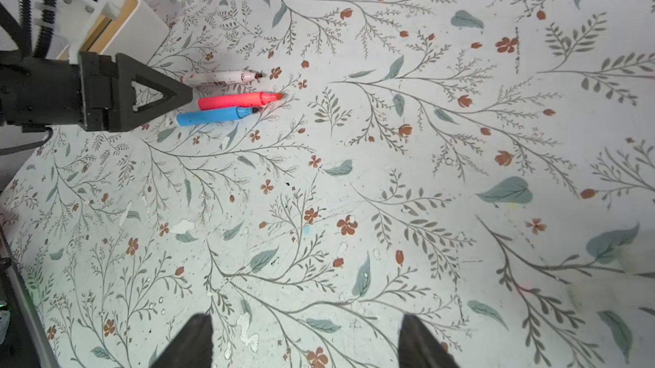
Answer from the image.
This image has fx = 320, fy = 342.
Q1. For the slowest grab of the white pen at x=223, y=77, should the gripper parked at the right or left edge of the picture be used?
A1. Right.

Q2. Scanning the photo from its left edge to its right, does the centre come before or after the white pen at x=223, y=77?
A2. After.

